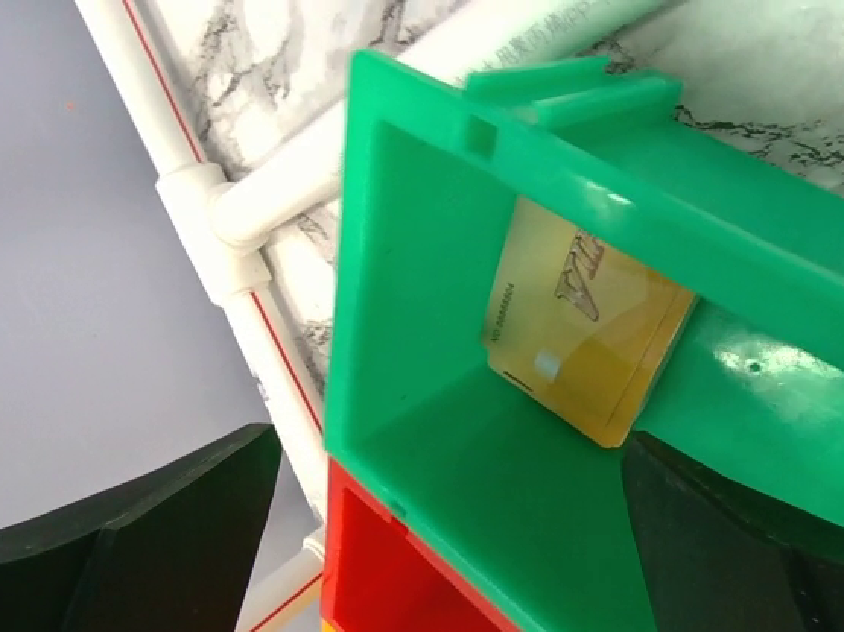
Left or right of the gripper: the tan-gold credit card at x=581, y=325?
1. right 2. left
1. right

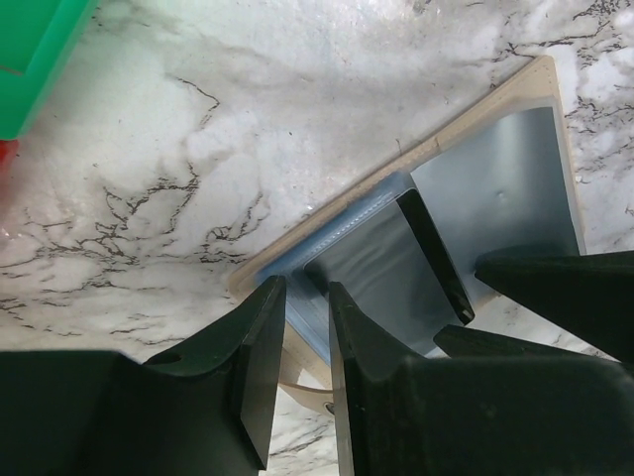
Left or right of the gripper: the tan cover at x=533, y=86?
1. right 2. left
1. right

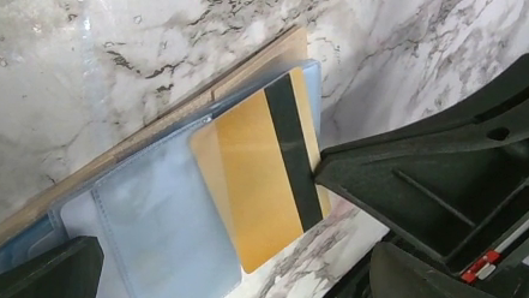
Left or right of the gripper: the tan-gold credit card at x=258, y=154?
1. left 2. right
2. right

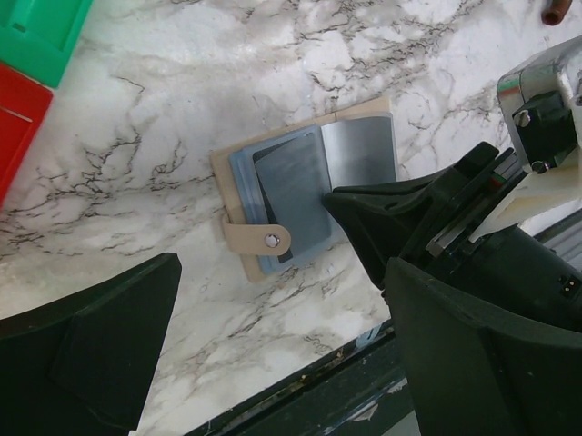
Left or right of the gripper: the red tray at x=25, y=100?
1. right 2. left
2. left

